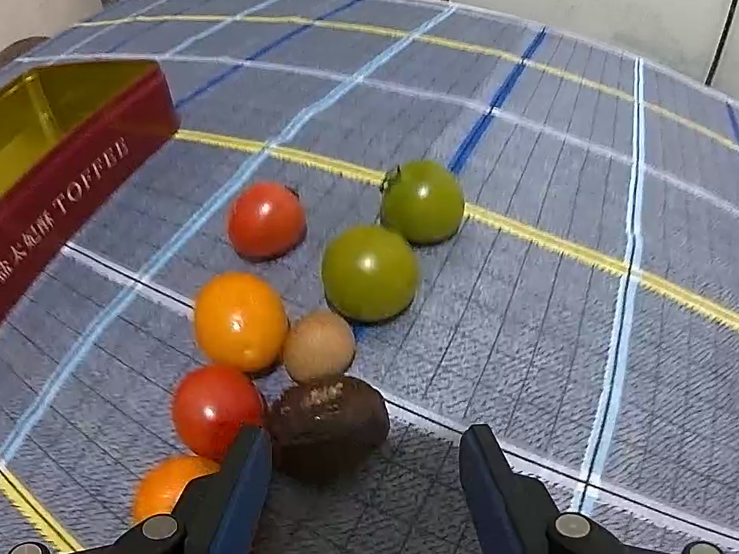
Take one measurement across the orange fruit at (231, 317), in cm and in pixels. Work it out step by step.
True size ~ 3.5 cm
Edge pixels: (194, 305), (288, 337)
Size in the image = sqrt((288 - 194)**2 + (337 - 305)**2) = 99 px
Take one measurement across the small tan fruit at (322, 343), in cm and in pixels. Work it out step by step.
True size ~ 2.5 cm
Edge pixels: (282, 355), (353, 335)
Size in the image = sqrt((353 - 282)**2 + (355 - 335)**2) = 74 px
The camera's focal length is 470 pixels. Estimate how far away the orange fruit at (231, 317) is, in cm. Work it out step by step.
Depth = focal length * true size / size in the image = 470 * 3.5 / 99 = 16.6 cm
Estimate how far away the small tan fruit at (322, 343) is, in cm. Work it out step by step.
Depth = focal length * true size / size in the image = 470 * 2.5 / 74 = 15.9 cm
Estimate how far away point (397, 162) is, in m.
0.251
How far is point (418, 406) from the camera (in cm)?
16.6
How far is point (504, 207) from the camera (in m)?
0.228
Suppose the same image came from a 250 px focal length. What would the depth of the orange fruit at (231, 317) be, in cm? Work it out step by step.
Depth = focal length * true size / size in the image = 250 * 3.5 / 99 = 8.8 cm
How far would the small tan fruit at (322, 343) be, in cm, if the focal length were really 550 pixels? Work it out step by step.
Depth = focal length * true size / size in the image = 550 * 2.5 / 74 = 18.6 cm
